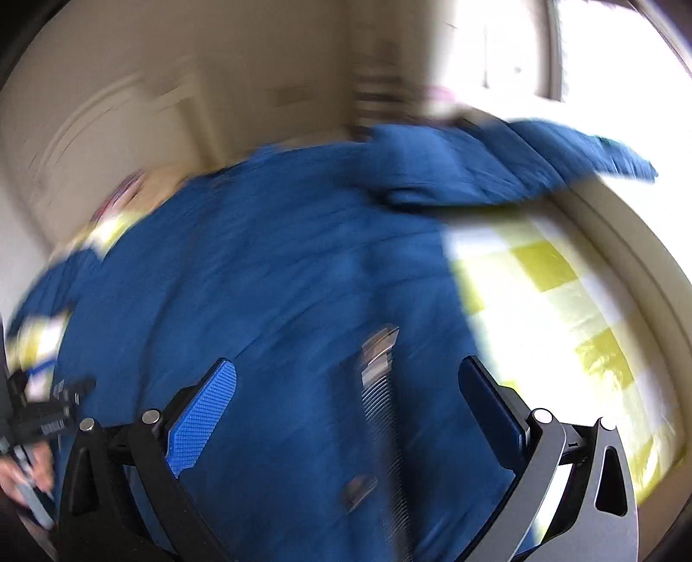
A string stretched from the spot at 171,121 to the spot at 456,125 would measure 1215 millimeters.
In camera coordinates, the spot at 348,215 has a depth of 273 millimeters.
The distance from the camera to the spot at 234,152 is 1058 millimeters.
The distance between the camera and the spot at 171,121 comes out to 867 millimeters.
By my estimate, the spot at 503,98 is 400 millimeters from the camera.
